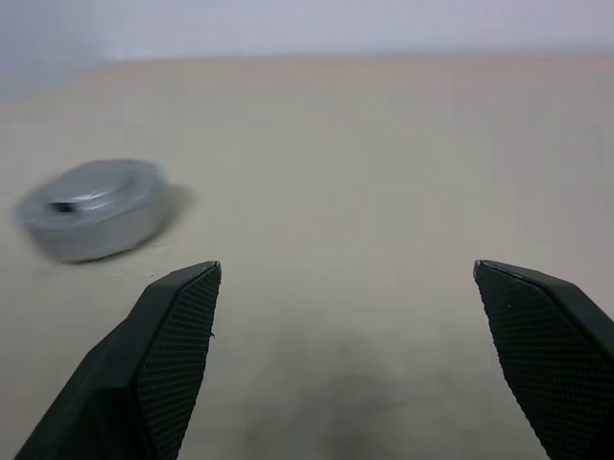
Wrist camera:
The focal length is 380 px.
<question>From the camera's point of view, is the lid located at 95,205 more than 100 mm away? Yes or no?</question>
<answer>Yes.</answer>
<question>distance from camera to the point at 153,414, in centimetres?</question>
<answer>About 6.3 cm.</answer>
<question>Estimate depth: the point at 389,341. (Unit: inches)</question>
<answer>About 5.7 in.</answer>
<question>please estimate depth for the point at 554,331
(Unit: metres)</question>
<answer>About 0.071 m.</answer>
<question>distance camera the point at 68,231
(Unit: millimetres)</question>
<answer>About 204 mm.</answer>
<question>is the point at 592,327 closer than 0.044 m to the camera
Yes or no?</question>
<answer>No.</answer>
